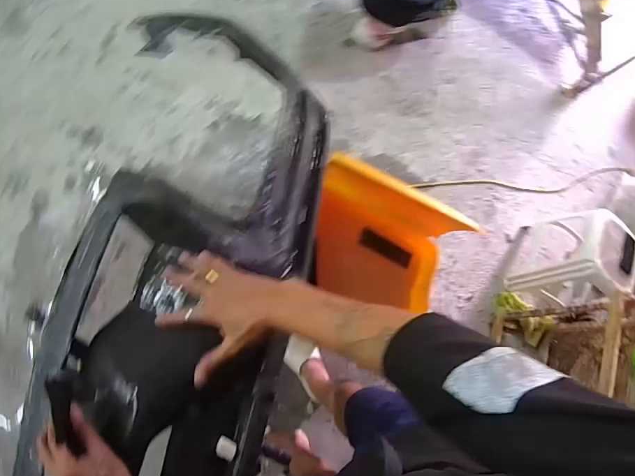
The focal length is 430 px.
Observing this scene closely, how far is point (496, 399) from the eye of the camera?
0.252m

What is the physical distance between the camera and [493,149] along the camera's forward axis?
5.976 ft

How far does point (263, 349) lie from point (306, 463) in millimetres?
582

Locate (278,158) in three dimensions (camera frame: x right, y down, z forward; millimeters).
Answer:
(-62, -119, 639)

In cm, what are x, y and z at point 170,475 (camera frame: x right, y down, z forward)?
(-21.0, 28.5, 46.9)

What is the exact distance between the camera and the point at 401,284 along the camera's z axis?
104.9cm

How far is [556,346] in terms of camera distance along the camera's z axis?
1592mm

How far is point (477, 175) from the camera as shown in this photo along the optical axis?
171.1 cm

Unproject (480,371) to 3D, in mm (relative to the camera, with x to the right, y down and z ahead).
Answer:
(113, 94, 276)

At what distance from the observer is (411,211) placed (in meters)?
0.921

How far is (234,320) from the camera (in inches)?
19.00

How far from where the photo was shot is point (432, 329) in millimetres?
349

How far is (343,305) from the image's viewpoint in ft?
1.379
